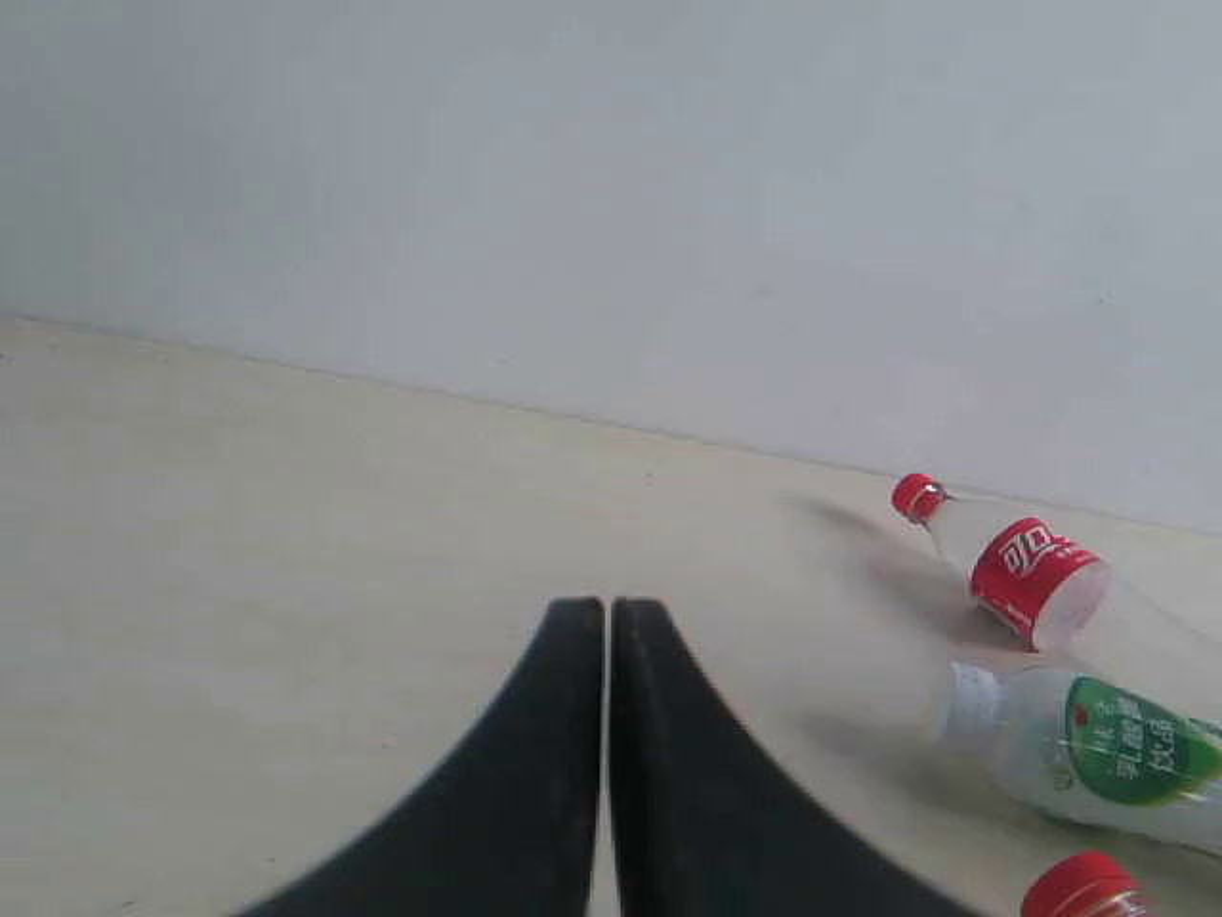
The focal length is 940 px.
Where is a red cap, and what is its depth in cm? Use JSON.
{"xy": [919, 495], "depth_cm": 61.5}
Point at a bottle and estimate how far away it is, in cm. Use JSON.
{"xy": [1075, 746], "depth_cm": 37.9}
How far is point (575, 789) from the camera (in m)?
0.076
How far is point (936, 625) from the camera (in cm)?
54.9
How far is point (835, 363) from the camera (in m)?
0.688
